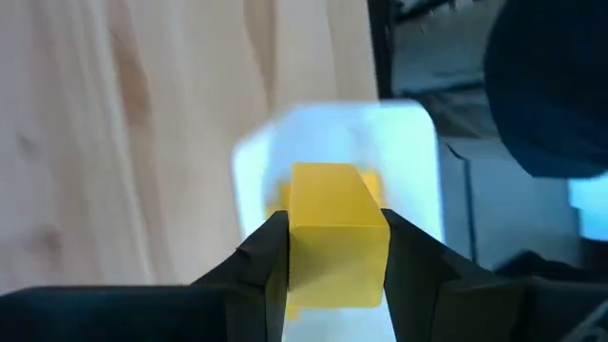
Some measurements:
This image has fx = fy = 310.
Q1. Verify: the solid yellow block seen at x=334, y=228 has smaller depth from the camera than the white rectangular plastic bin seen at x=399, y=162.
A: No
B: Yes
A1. B

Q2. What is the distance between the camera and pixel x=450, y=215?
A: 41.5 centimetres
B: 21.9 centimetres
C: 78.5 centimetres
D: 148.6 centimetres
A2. D

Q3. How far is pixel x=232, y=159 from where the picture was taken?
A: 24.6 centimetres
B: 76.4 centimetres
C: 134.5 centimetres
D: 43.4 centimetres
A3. A

